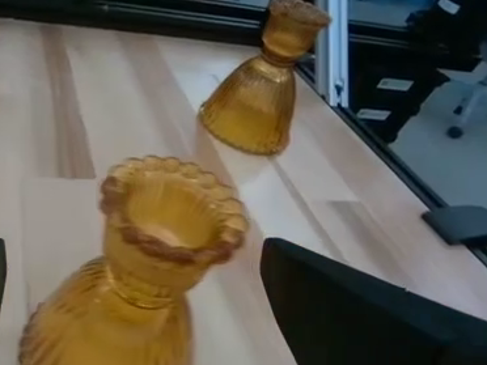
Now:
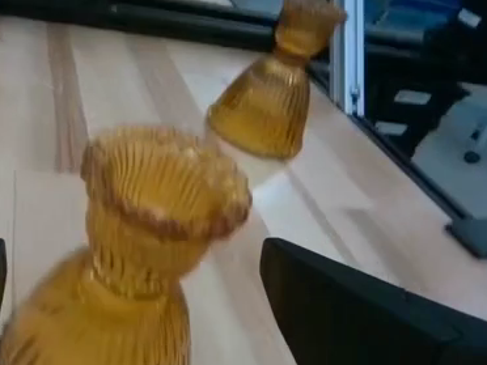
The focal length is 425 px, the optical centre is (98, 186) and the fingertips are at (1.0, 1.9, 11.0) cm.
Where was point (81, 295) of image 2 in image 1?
[99, 301]
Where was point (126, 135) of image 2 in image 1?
[137, 167]
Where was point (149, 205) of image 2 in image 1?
[159, 229]
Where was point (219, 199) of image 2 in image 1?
[220, 225]
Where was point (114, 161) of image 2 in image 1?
[128, 192]
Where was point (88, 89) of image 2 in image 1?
[84, 90]
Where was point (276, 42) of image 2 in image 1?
[264, 44]
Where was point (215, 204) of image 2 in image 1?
[217, 229]
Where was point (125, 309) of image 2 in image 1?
[139, 315]
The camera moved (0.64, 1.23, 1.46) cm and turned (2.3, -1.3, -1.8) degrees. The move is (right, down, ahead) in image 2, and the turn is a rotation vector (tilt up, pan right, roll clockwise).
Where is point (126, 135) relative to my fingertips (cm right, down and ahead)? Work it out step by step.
In image 1: (137, 167)
Lens distortion: small
Without the rotation = (137, 167) rotated by (-2.3, 1.3, 1.8) degrees = (147, 185)
Shift in y = 185 - 135 = 50 px
Pixels from centre = 185 - 186 = -1 px
Depth = (focal length · move down - pixels from centre · move ahead) / shift = (425 · 1.23 - (-1) · 1.46) / 50 = (522.75 - (-1.46)) / 50 = 524.21 / 50 = 10.5 cm
Right of the camera = (x - centre x) · depth / focal length = (126 - 98) · 10.5 / 425 = 0.7 cm
Down from the camera = (y - centre y) · depth / focal length = (135 - 186) · 10.5 / 425 = -1.3 cm
From the fingertips = (right, down, depth) - fingertips = (0.7, -1.3, 10.5) - (1.0, 1.9, 11.0) = (-0.3, -3.2, -0.5) cm
Between the fingers? no
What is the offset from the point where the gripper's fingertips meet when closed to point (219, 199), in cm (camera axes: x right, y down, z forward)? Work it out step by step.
In image 1: (220, 225)
Lens distortion: small
Without the rotation = (220, 225) rotated by (-2.3, 1.3, 1.8) degrees = (230, 247)
Shift in y = 247 - 199 = 48 px
Pixels from centre = 247 - 186 = 61 px
Depth = (focal length · move down - pixels from centre · move ahead) / shift = (425 · 1.23 - 61 · 1.46) / 48 = (522.75 - 89.06) / 48 = 433.69 / 48 = 9.0 cm
Right of the camera = (x - centre x) · depth / focal length = (219 - 98) · 9.0 / 425 = 2.6 cm
Down from the camera = (y - centre y) · depth / focal length = (199 - 186) · 9.0 / 425 = 0.3 cm
From the fingertips = (right, down, depth) - fingertips = (2.6, 0.3, 9.0) - (1.0, 1.9, 11.0) = (1.6, -1.6, -2.0) cm
Between the fingers? no
